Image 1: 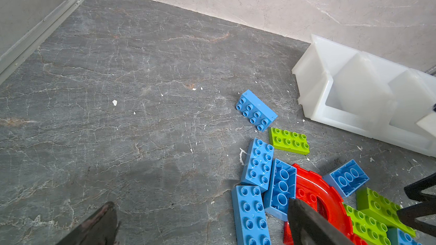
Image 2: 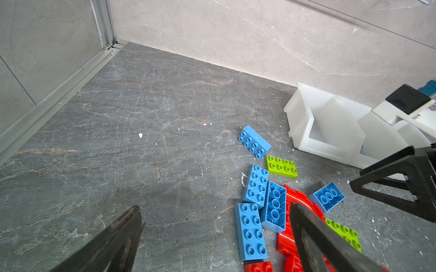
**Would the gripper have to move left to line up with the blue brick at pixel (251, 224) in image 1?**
no

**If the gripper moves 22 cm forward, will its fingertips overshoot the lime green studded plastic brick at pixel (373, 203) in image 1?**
yes

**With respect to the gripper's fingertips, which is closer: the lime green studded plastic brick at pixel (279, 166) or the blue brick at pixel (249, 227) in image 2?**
the blue brick

